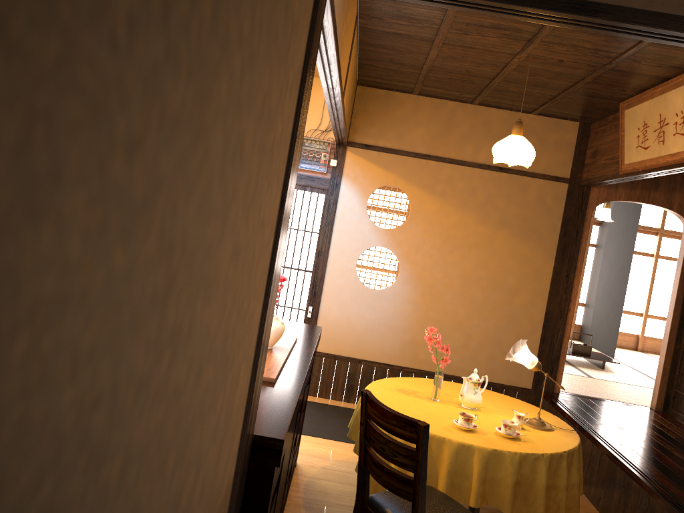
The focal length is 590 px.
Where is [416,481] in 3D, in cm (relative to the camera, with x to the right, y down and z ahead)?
(31, 100, 244)

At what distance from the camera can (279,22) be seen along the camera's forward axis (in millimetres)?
1244

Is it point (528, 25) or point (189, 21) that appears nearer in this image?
point (189, 21)

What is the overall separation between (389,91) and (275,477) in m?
4.26

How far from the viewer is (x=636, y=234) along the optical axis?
8.51 meters

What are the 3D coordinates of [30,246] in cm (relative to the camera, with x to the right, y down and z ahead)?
(-23, 0, 43)

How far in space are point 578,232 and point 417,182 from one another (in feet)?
5.26

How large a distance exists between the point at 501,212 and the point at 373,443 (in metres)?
3.51

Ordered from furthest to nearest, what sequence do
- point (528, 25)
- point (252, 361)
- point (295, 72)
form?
point (528, 25) → point (252, 361) → point (295, 72)

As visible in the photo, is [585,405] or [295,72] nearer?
[295,72]

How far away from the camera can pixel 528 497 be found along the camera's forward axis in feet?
10.1

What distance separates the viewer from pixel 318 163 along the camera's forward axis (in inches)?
224

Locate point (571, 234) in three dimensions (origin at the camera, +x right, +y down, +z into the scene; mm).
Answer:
(2189, -44, 5650)

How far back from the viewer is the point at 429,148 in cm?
567

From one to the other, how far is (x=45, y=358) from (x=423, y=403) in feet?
11.1

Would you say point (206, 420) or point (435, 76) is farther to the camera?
point (435, 76)

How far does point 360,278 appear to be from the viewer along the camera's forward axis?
54.0ft

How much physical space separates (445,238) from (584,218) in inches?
52.7

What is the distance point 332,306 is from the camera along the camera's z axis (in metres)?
5.73

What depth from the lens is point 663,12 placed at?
1.78m

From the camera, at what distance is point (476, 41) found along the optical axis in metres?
3.92

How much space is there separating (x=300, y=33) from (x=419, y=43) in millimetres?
2817

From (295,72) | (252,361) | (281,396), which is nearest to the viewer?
(295,72)
